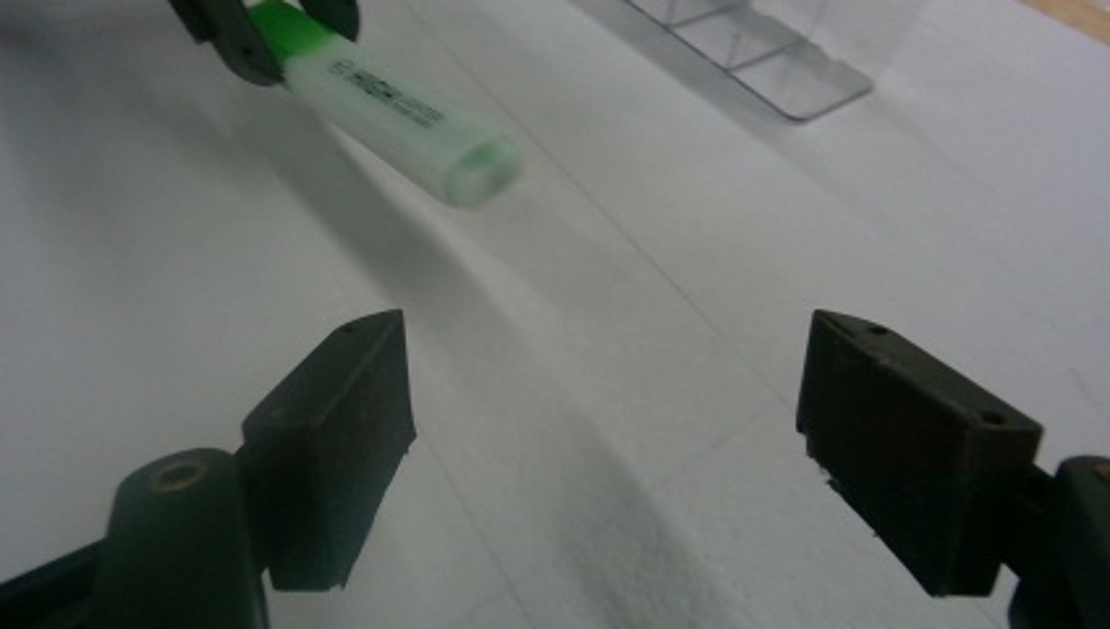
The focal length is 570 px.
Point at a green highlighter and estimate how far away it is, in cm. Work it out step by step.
Position in the image: (438, 140)
Edges: (356, 134), (399, 71)
Span in the image = √((399 − 356)² + (134 − 71)²) = 76 px
Physical span ≈ 2.2 cm
Depth = focal length × physical span / span in the image = 570 × 2.2 / 76 = 16.5 cm
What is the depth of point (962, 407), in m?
0.068
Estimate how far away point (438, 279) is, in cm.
18.5
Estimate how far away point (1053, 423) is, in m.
0.169
